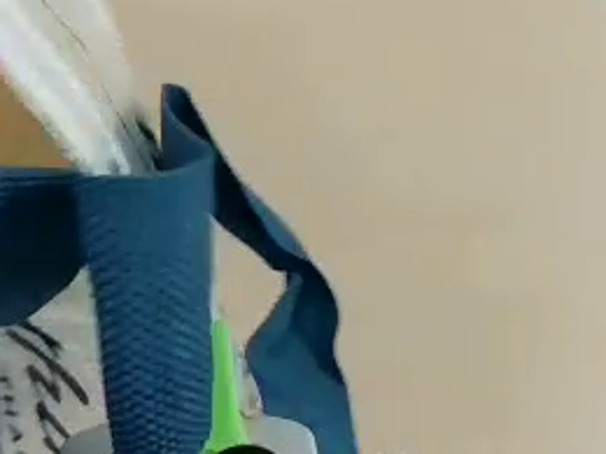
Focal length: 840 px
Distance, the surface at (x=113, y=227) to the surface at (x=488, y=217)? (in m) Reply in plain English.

Best guess: 0.532 m.

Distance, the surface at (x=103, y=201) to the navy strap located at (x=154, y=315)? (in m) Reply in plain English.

Best guess: 0.017 m.

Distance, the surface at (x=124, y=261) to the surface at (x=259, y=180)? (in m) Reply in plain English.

Best guess: 0.389 m.

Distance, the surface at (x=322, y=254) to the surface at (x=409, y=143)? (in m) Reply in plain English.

Best guess: 0.107 m.

